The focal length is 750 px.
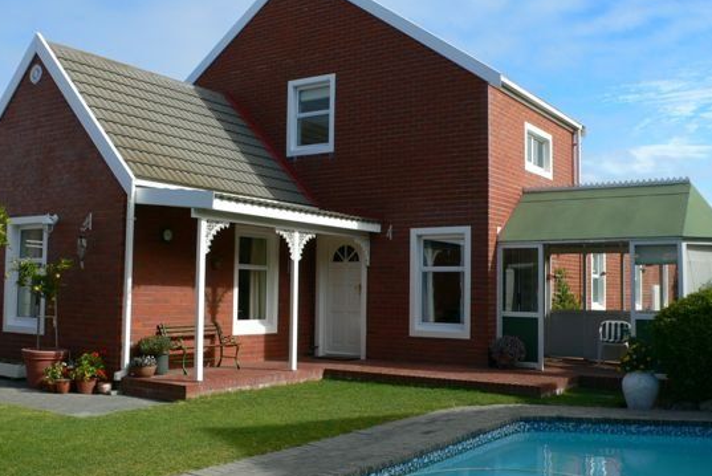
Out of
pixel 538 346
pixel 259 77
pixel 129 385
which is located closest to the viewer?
pixel 129 385

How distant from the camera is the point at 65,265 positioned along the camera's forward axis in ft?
39.7

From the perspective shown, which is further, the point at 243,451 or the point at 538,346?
the point at 538,346

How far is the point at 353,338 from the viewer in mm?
15745

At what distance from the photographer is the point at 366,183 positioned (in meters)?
15.5

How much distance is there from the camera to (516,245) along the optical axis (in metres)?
14.0

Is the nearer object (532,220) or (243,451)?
(243,451)

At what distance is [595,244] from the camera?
45.7 ft

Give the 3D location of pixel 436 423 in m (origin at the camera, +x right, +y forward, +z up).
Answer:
(0.99, 9.21, -2.27)

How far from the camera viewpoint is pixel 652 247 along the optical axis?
42.5 feet

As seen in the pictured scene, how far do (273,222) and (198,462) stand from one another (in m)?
6.00

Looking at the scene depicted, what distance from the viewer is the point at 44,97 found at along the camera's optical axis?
43.5 feet

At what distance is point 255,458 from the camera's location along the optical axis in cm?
733

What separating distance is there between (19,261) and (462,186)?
315 inches

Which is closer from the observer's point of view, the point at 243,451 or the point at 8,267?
the point at 243,451

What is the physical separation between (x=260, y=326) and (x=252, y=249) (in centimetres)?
151

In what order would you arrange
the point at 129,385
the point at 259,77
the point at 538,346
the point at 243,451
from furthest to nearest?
the point at 259,77, the point at 538,346, the point at 129,385, the point at 243,451

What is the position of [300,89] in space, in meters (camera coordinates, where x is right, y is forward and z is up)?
(-1.24, 16.83, 3.32)

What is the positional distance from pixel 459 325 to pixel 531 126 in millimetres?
4886

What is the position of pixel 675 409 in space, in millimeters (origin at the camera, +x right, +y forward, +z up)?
(4627, 10864, -2476)

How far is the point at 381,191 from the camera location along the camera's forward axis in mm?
15231

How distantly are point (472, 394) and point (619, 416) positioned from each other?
2399mm

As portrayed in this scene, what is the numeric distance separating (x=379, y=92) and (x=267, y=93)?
10.1 ft
